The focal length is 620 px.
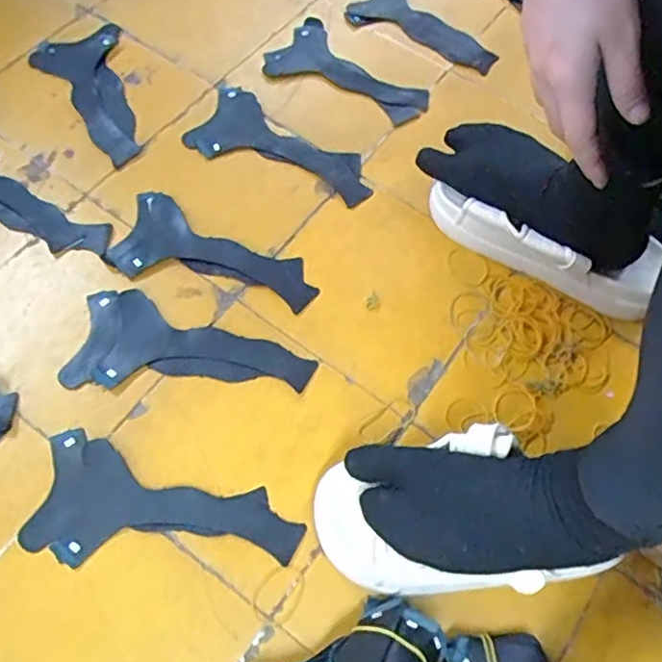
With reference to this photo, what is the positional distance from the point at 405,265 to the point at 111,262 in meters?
0.286

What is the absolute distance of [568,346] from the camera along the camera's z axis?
0.594m

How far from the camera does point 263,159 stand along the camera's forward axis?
2.179 feet

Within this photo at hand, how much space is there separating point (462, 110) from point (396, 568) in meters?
0.517

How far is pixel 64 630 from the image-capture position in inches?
18.55

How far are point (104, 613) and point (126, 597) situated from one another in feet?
0.062

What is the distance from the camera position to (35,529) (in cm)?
49.9

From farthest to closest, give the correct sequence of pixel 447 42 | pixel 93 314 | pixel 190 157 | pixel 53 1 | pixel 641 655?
pixel 53 1 → pixel 447 42 → pixel 190 157 → pixel 93 314 → pixel 641 655

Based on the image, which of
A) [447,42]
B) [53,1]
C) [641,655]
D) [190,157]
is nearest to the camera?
[641,655]

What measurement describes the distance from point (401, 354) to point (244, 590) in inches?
9.56

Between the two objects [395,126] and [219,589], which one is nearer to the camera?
[219,589]

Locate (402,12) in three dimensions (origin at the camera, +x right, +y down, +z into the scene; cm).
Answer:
(9.0, -40.1, 77.7)

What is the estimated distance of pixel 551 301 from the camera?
2.008 feet

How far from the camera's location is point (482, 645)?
473 millimetres

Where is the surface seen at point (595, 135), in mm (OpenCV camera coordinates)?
(164, -122, 383)

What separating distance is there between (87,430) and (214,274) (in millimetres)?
183

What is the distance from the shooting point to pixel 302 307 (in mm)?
601

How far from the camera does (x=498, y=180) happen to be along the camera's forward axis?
1.959ft

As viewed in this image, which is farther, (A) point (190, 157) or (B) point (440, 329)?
(A) point (190, 157)

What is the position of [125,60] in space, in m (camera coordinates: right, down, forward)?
(-0.234, -0.309, 0.711)

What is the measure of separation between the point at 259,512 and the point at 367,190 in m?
0.346

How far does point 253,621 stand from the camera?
1.594 feet

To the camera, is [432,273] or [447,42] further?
[447,42]
